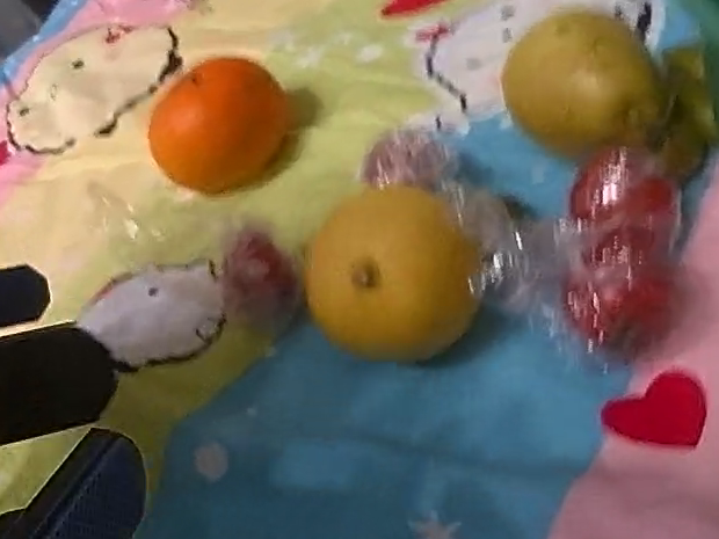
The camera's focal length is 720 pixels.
If a spotlight sweeping sideways lit the yellow-green pear first and then the yellow citrus fruit located at (x=392, y=272), which way was it moving, left or right?
Left
If the arm must grab whichever item is horizontally nearer the left edge of the image, which does it take, the yellow-green pear or the yellow citrus fruit located at (x=392, y=272)?
The yellow citrus fruit
Reading the picture upward from its lower edge, which comes last, the yellow citrus fruit located at (x=392, y=272) or the yellow-green pear?
The yellow-green pear
After rotating the image 180 degrees, would the yellow-green pear be shown higher than the yellow citrus fruit located at (x=392, y=272)?
No
